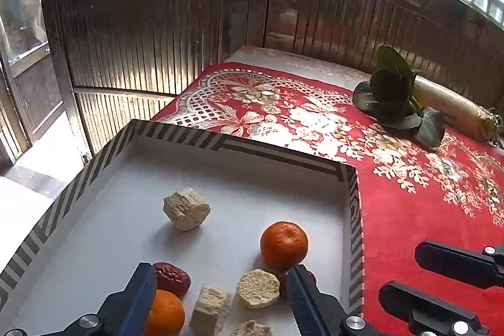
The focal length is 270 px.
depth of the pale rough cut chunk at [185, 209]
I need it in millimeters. about 190 mm
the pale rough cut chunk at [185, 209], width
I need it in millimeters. about 28 mm
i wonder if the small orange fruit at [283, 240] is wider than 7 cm no
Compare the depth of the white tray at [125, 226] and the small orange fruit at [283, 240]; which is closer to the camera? the small orange fruit
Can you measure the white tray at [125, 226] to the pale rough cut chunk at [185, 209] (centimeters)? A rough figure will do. about 6 cm
